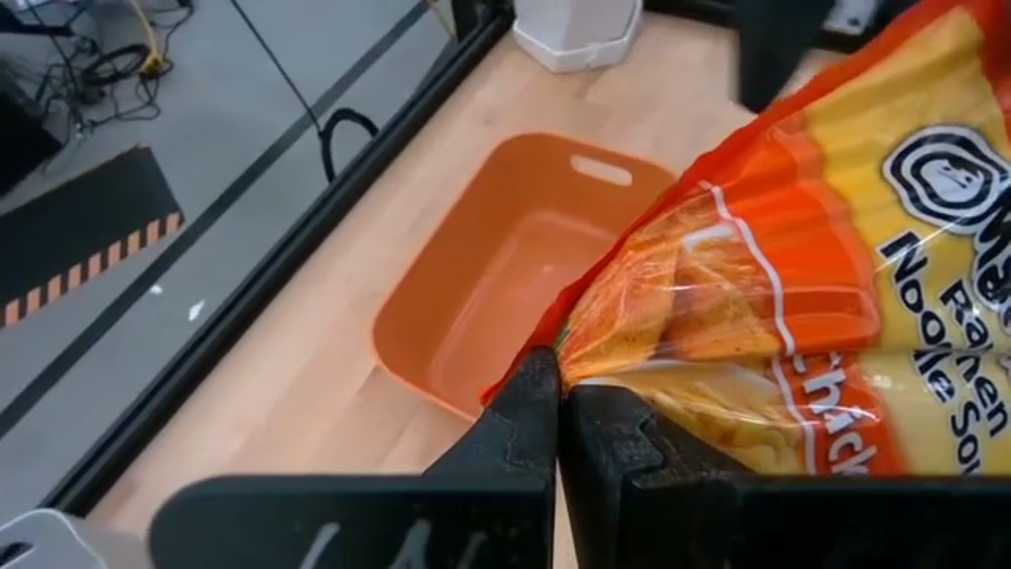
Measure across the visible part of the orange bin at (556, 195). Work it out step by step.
True span ≈ 20.4 cm
Edges: (404, 380), (598, 148)
Span in pixels = √((598 - 404)² + (380 - 148)²) = 302 px
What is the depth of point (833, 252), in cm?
9.6
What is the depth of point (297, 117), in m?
1.840
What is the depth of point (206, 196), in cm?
168.3
